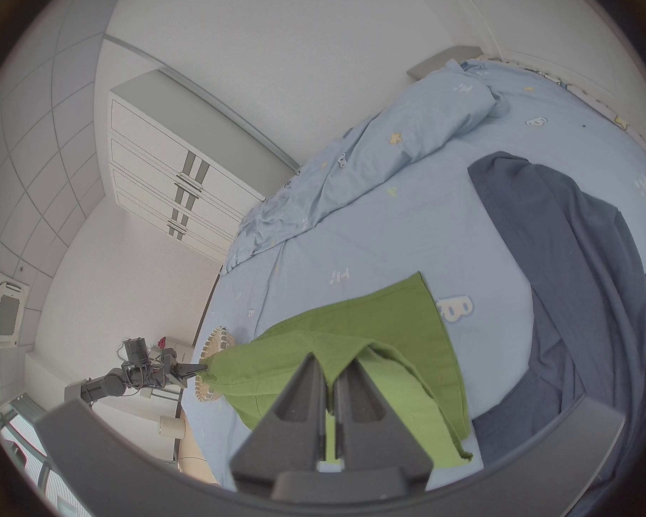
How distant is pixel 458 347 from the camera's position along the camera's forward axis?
0.577 feet

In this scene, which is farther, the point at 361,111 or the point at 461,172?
the point at 361,111

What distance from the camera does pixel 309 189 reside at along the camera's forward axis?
616 millimetres

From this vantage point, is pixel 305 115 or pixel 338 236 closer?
pixel 338 236

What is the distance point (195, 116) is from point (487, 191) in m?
1.686

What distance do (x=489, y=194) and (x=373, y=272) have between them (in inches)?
9.18

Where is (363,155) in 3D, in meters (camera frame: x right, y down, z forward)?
(0.110, -0.281, 0.456)

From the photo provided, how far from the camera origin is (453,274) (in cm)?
22.2

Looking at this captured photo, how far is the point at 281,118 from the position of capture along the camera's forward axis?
46.94 inches

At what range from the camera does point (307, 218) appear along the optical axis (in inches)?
23.14

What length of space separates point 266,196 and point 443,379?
1382 mm

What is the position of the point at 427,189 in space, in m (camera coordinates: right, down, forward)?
(0.208, -0.137, 0.321)

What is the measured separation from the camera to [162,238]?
2.613 metres

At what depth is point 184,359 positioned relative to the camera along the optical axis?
2364mm

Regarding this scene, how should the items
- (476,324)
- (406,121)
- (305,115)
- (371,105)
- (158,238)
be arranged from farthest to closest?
(158,238) → (305,115) → (371,105) → (406,121) → (476,324)

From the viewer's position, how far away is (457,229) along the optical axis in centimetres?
24.3

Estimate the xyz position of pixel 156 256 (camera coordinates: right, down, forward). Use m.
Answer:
(-2.977, -0.038, 2.592)

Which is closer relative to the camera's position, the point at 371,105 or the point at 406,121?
the point at 406,121

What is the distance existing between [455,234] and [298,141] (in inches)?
59.33

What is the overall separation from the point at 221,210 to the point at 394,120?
1.496m

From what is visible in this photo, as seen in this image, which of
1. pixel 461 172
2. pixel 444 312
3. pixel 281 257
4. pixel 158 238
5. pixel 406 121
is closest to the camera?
pixel 444 312

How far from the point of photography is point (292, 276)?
529 millimetres

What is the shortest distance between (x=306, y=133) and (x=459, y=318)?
5.123 ft
